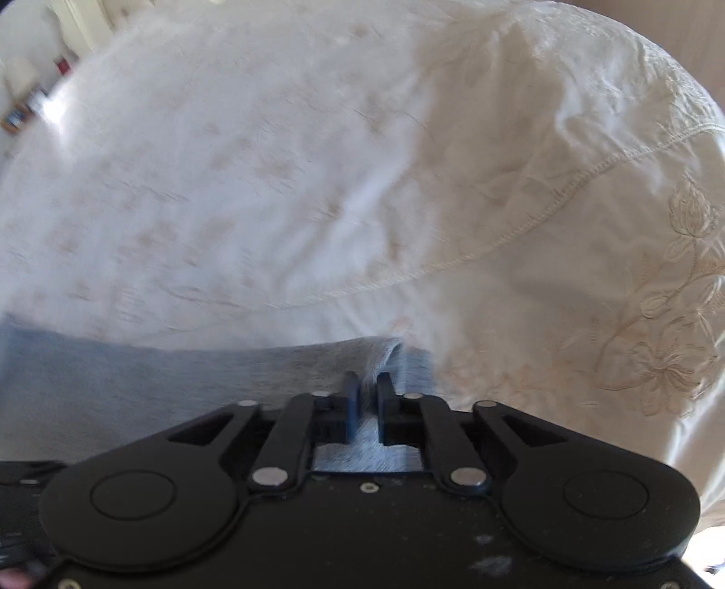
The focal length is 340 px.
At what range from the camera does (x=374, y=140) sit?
0.335m

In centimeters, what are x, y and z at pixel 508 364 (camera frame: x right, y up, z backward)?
(10.0, -4.6, -22.8)

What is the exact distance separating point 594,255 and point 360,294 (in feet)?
0.596

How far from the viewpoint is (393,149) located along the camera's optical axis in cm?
32.6

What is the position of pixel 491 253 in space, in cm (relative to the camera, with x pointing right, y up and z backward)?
(9.9, 3.9, -26.3)

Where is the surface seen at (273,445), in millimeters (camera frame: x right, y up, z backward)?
(-21, -32, -67)

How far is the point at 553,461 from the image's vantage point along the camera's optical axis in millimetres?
56

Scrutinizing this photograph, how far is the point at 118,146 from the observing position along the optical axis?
0.408 m

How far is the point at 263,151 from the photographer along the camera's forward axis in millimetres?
350

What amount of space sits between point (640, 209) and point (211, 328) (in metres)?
0.348

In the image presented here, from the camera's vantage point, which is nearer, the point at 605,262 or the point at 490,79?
the point at 605,262

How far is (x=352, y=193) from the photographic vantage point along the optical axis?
31.1cm

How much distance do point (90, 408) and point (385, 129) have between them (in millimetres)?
437

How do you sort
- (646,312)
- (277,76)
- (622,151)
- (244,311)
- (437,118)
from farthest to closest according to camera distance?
1. (277,76)
2. (437,118)
3. (244,311)
4. (622,151)
5. (646,312)

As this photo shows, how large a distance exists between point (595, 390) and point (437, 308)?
0.136m

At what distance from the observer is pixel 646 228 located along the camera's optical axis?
0.530 ft

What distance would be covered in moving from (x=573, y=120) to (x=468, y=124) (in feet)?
0.371

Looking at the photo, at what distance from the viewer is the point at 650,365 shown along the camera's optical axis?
0.148 metres

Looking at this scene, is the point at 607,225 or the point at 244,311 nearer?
the point at 607,225

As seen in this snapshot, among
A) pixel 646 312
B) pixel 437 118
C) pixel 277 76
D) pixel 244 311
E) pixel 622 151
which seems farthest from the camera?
pixel 277 76

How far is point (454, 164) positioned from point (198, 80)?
0.510 m

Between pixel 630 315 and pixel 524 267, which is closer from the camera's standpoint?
pixel 630 315

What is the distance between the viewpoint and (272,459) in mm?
61
